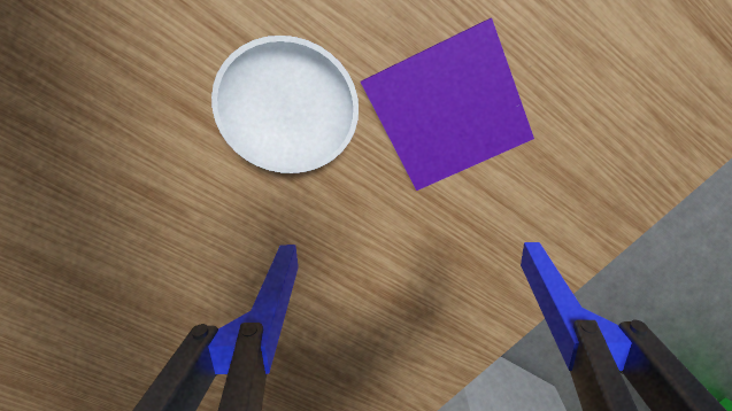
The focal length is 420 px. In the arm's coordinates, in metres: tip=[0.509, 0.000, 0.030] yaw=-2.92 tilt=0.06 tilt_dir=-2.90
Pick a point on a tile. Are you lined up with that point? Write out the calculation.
Tile: pixel (451, 106)
Spot straight below the gripper: (389, 146)
Gap right in the picture ~ 0.039 m
Gap up in the picture ~ 0.027 m
Picture right, in the arm's axes = (cos(yaw), sin(yaw)) = (cos(-2.92), sin(-2.92)) = (-0.976, -0.220)
Picture up, in the arm's axes = (-sin(yaw), cos(yaw)) = (0.220, -0.976)
Move = gap right * picture right + gap up * picture up = 0.039 * (-0.976, -0.220) + 0.027 * (0.220, -0.976) = (-0.032, -0.035) m
Goal = tip + move = (0.509, 0.000) + (-0.032, -0.035) = (0.477, -0.035) m
Length of the move = sqrt((-0.032)**2 + (-0.035)**2) = 0.047 m
Lined up (within 0.02 m)? 0.047 >= 0.02, so no
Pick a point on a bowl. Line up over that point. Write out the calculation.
Bowl: pixel (285, 103)
Spot straight below the gripper: (389, 146)
Gap right in the picture ~ -0.063 m
Gap up in the picture ~ 0.032 m
Picture right, in the arm's axes = (cos(yaw), sin(yaw)) = (cos(-2.92), sin(-2.92)) = (-0.976, -0.220)
Picture up, in the arm's axes = (-sin(yaw), cos(yaw)) = (0.220, -0.976)
Move = gap right * picture right + gap up * picture up = -0.063 * (-0.976, -0.220) + 0.032 * (0.220, -0.976) = (0.069, -0.017) m
Goal = tip + move = (0.509, 0.000) + (0.069, -0.017) = (0.578, -0.017) m
Length of the move = sqrt(0.069**2 + (-0.017)**2) = 0.071 m
Already lined up (within 0.02 m)? 0.071 >= 0.02, so no
